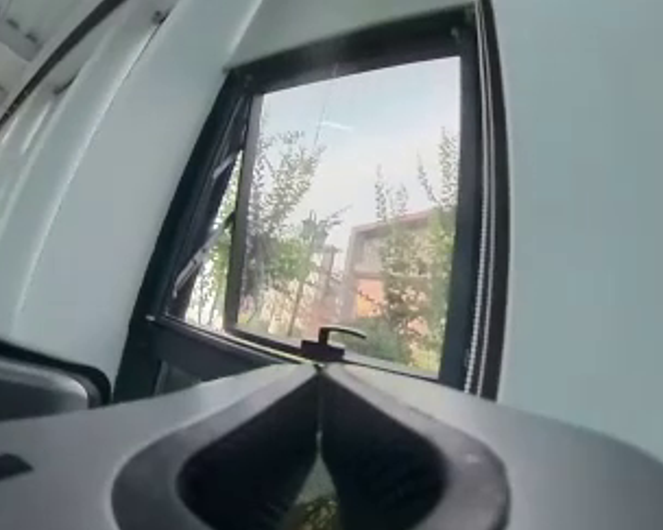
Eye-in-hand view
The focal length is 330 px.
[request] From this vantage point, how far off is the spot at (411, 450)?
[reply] Around 7.4 cm
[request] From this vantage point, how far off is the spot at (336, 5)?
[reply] Around 72.9 cm
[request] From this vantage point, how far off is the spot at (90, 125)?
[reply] Around 123.7 cm
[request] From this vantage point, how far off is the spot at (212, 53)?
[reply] Around 81.3 cm
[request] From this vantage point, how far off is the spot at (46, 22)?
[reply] Around 178.9 cm
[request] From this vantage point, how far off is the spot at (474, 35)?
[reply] Around 56.3 cm
